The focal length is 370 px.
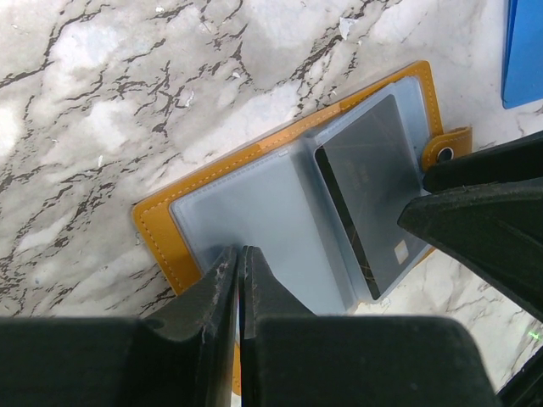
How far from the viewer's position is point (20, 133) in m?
0.116

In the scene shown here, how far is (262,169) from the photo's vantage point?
0.509ft

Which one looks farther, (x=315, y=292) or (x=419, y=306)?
(x=419, y=306)

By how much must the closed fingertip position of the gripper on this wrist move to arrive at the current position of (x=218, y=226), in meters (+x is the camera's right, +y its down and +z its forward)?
(-0.010, -0.011, 0.002)

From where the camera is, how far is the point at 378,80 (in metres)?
0.177

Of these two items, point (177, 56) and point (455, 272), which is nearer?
point (177, 56)

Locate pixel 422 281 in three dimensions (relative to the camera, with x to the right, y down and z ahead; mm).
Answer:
(93, 48, 227)

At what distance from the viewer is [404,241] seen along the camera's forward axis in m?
0.192

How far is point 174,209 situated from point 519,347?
1.022 feet

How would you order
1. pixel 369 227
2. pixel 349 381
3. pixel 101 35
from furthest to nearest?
1. pixel 369 227
2. pixel 101 35
3. pixel 349 381

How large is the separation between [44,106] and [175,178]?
50 mm

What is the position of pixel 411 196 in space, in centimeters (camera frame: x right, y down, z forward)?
(7.2, -0.4, 19.2)

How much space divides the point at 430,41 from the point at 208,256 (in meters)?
0.152

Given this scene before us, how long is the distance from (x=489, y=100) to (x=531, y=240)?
116 mm

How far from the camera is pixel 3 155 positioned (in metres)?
0.116

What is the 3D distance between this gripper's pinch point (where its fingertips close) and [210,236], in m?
0.015

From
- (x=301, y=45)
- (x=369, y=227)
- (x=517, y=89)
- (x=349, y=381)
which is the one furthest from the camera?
(x=517, y=89)

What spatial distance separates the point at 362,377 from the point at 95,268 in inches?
5.11

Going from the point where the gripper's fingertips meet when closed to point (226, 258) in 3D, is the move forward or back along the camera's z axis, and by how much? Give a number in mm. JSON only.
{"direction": "back", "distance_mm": 23}

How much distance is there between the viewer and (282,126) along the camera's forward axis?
0.159 m

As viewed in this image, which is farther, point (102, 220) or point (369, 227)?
point (369, 227)

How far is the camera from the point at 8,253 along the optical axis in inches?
4.80

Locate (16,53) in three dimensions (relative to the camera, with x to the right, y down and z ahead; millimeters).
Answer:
(-80, -47, 112)

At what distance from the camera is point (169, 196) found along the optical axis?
0.141m

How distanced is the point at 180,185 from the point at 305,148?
0.057 meters

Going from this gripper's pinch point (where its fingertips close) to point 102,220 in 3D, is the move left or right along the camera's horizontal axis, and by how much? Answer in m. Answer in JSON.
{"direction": "left", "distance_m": 0.051}

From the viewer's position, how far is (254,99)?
0.151 meters
